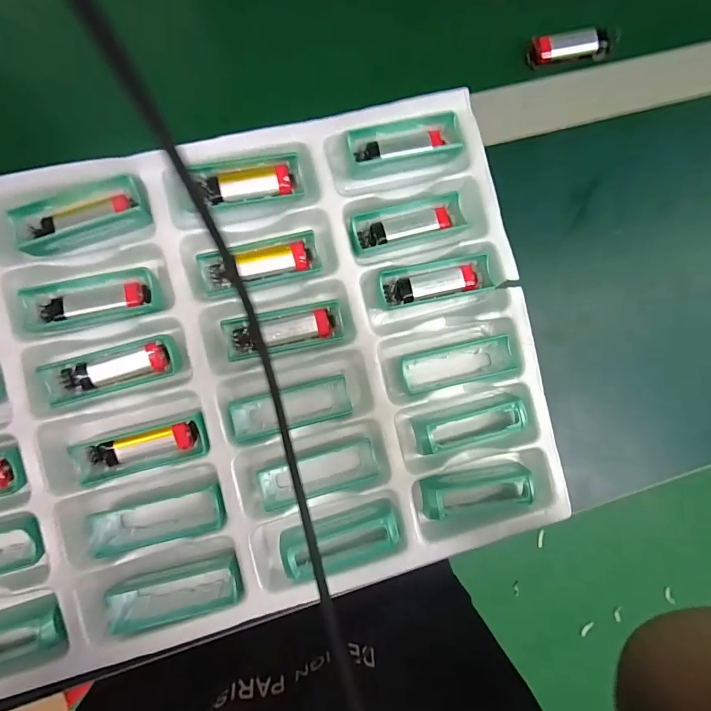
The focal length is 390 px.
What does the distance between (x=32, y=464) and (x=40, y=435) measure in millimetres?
18

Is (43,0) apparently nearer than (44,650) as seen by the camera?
No

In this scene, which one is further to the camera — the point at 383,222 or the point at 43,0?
the point at 43,0

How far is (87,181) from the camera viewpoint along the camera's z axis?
0.828ft

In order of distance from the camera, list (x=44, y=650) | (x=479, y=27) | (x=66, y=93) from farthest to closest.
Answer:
(x=66, y=93)
(x=479, y=27)
(x=44, y=650)

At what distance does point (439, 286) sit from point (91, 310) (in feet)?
0.77

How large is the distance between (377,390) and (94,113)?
881 mm

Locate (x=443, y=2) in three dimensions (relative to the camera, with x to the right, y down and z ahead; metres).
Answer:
(0.131, -0.526, 0.582)

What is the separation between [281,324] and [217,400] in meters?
0.07

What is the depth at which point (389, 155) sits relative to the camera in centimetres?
27.8

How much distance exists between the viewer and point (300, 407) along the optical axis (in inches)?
11.12

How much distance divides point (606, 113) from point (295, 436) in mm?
355

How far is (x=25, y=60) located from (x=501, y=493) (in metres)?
0.95

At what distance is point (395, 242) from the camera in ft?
0.91

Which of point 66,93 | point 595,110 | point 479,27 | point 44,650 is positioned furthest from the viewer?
point 66,93

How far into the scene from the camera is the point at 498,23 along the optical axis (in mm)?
575

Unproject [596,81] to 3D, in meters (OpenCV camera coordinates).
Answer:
(0.197, -0.224, 0.319)

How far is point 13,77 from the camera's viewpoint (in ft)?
2.15

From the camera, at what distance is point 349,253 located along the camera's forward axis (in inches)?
10.66

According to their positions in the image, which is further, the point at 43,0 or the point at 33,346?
the point at 43,0

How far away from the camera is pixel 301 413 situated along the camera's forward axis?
11.15 inches

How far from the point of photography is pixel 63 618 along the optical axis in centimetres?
24.3

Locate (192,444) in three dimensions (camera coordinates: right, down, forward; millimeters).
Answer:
(-110, 60, 262)
